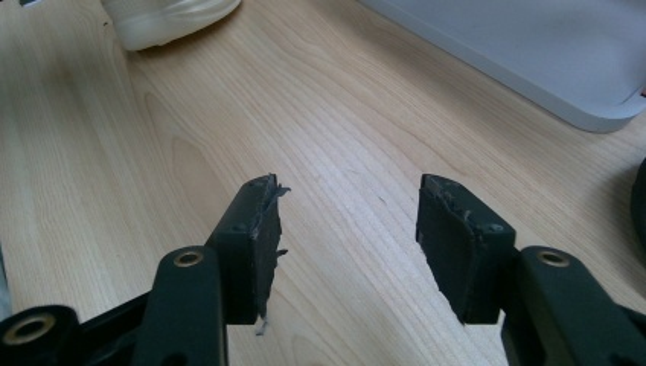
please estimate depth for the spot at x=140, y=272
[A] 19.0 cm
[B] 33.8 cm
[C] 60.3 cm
A
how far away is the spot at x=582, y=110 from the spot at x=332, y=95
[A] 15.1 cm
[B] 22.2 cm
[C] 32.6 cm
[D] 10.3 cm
A
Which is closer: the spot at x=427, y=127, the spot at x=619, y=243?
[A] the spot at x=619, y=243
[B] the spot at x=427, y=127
A
